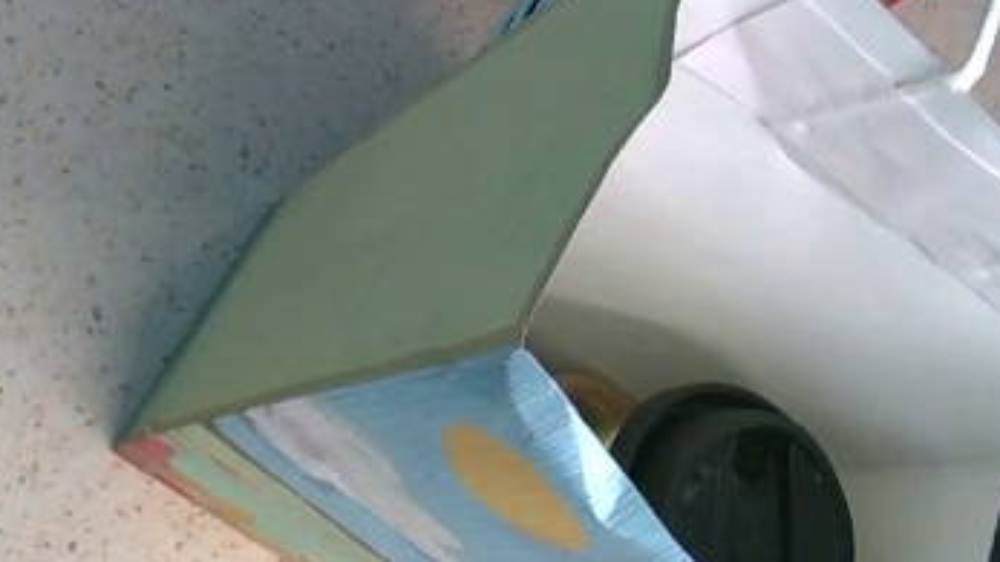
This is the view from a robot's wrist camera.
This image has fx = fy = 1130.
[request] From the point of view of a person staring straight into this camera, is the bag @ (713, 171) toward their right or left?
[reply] Left.
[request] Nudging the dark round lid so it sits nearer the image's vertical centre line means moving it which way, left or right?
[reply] Left.
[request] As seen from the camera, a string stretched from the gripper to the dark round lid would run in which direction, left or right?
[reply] Right.
